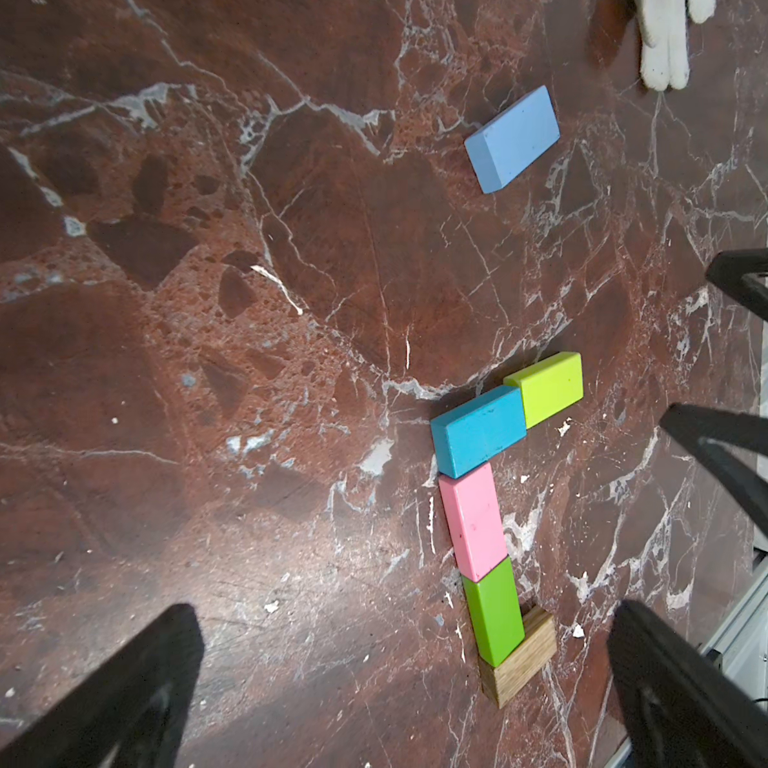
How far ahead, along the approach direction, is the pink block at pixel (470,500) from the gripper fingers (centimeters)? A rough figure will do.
12 centimeters
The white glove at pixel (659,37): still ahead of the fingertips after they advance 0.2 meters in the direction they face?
yes
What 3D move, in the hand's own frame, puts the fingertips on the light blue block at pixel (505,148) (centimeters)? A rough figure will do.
5 centimeters to the right, 9 centimeters up, 20 centimeters forward
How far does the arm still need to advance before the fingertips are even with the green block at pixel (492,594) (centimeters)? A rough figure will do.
11 centimeters
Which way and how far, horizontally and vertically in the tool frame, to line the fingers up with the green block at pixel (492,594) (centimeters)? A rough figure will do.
5 centimeters to the right, 14 centimeters down
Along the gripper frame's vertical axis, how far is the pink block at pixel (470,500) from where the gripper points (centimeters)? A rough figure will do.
8 centimeters down
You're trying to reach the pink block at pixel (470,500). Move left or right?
right
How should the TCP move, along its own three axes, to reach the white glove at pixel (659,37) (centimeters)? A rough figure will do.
19 centimeters to the right, 15 centimeters up, 33 centimeters forward
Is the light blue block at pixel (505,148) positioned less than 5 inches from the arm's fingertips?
no
